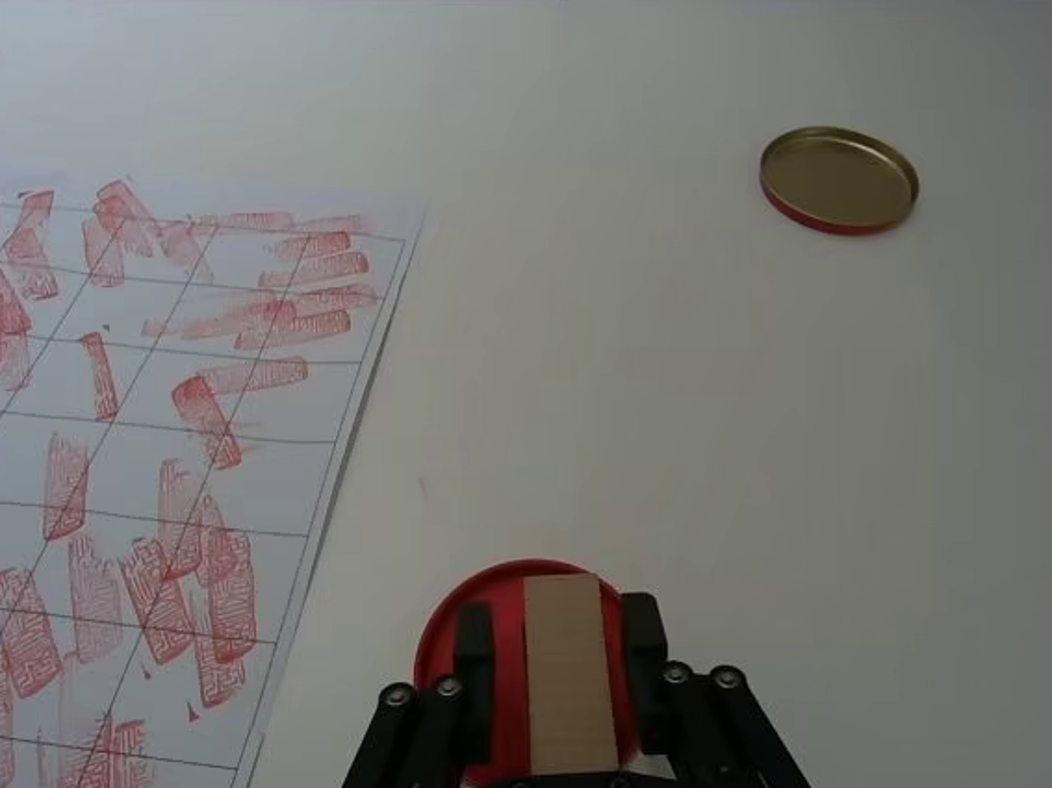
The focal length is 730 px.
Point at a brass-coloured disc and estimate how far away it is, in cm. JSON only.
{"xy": [839, 180], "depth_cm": 30.4}
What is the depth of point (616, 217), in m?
0.29
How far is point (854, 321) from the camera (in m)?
0.27
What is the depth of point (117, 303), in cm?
26.9
